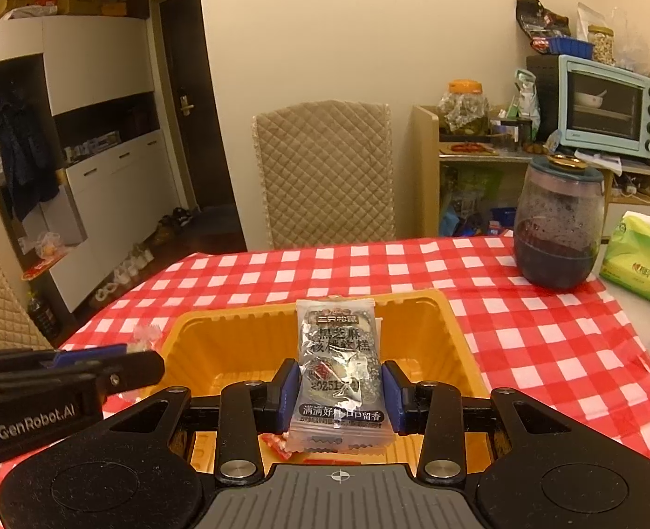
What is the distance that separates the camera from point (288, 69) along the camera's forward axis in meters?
1.137

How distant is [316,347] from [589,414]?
278 millimetres

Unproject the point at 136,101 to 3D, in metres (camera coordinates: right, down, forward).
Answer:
(-1.615, -1.400, 2.420)

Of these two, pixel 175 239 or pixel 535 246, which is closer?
pixel 535 246

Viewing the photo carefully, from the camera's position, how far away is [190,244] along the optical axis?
259.8 centimetres

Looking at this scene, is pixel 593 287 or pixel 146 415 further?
pixel 593 287

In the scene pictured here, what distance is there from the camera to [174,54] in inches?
99.39

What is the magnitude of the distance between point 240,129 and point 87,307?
156.8 cm

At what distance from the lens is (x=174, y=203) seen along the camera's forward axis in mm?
2989

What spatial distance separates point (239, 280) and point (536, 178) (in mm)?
442

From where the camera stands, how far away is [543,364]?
295 millimetres

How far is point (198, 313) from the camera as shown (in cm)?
34.6

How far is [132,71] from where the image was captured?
2217 millimetres

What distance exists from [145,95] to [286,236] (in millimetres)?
2387

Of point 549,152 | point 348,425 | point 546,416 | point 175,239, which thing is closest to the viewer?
point 546,416

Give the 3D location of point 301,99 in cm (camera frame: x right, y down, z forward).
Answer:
(-9.1, -61.3, 118.7)

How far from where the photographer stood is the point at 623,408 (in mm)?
217

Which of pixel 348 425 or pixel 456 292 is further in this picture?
pixel 456 292

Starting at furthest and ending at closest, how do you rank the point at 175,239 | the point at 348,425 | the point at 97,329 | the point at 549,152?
the point at 175,239
the point at 549,152
the point at 97,329
the point at 348,425

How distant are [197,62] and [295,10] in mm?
2026

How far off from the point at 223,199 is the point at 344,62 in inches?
91.17

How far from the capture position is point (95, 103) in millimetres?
1892

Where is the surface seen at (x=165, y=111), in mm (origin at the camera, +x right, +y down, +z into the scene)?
(-1425, -1370, 2659)
